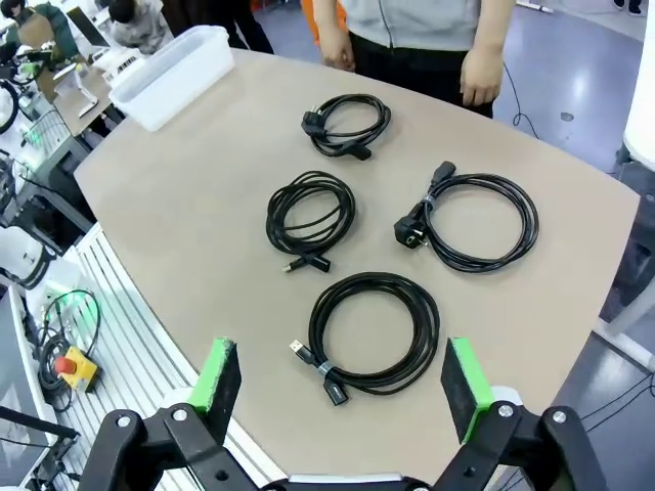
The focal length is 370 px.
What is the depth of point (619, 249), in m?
0.394
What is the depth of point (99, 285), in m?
0.835
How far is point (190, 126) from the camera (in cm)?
79.2
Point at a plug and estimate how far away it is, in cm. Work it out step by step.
Pixel: (410, 229)
Endpoints: (394, 224), (422, 238)
Span in pixels = √((422 - 394)² + (238 - 224)²) = 31 px
True span ≈ 4.1 cm
Distance from the camera = focal length · true span / span in pixels = 370 · 4.1 / 31 = 48.9 cm
